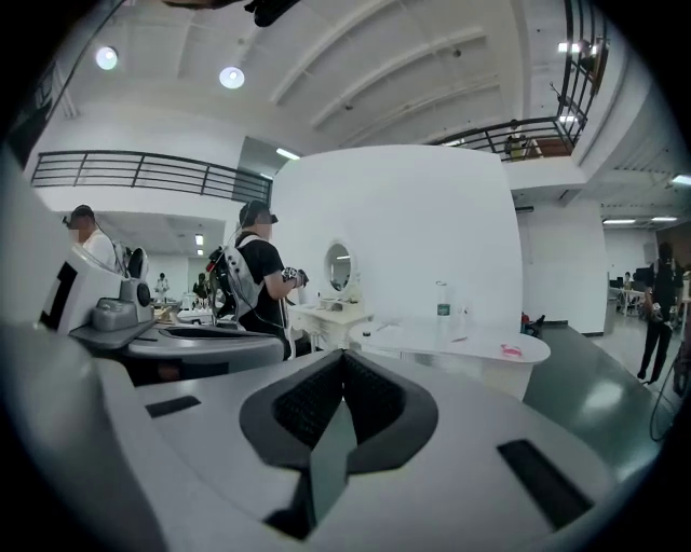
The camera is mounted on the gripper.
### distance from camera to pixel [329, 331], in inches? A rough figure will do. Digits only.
53

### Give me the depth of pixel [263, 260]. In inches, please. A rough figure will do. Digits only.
39

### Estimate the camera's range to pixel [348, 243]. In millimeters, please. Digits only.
1687

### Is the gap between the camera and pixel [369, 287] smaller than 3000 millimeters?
Yes

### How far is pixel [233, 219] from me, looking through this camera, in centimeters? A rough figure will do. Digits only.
283

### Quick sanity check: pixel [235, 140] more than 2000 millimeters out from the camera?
Yes

